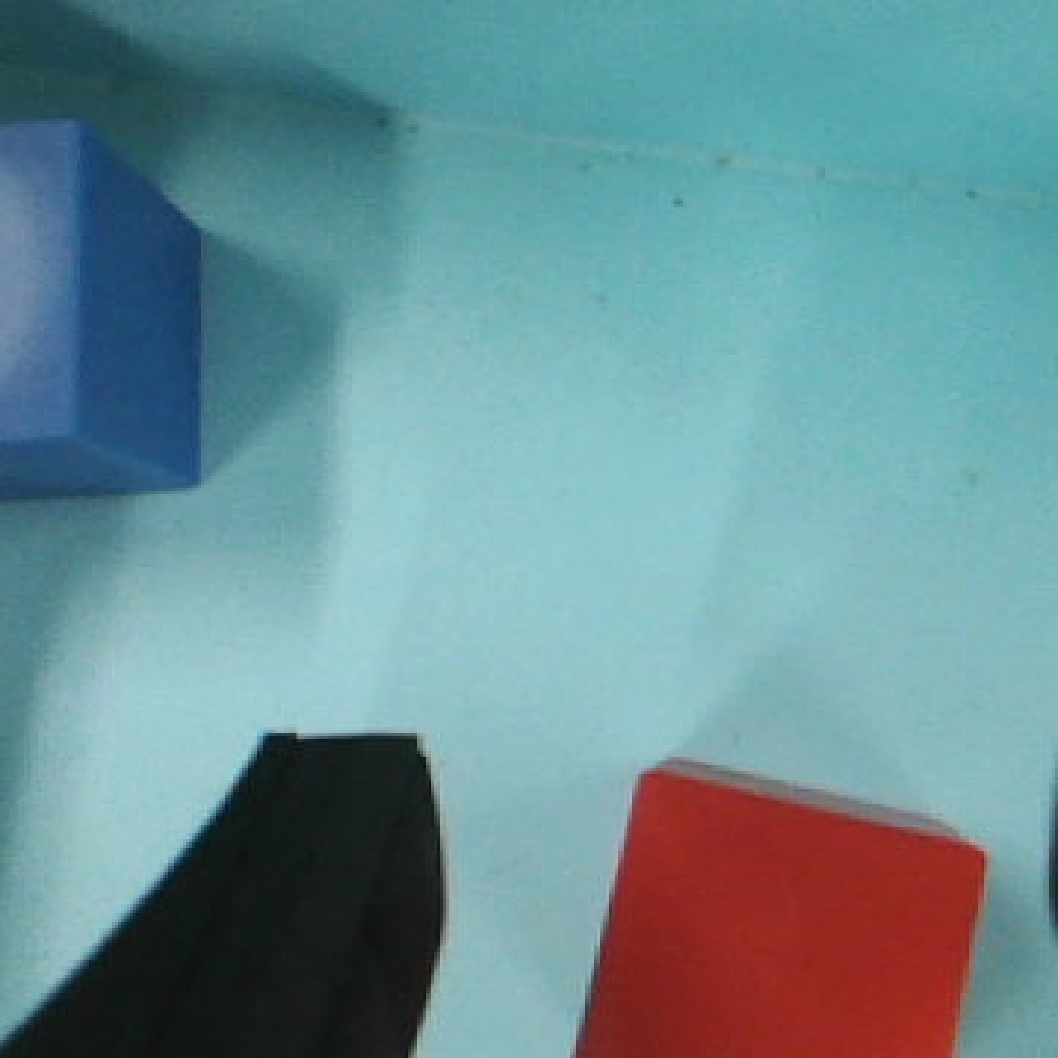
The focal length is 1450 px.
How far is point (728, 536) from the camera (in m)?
0.191
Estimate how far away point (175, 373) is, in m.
0.185
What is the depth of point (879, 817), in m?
0.155
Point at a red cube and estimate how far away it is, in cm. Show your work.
Pixel: (778, 982)
Opposite edges: (600, 947), (954, 1029)
Size in pixels = sqrt((954 - 600)**2 + (1029 - 947)**2) = 363 px
True size ~ 3.6 cm
Distance = focal length * true size / size in pixels = 1450 * 3.6 / 363 = 14.4 cm
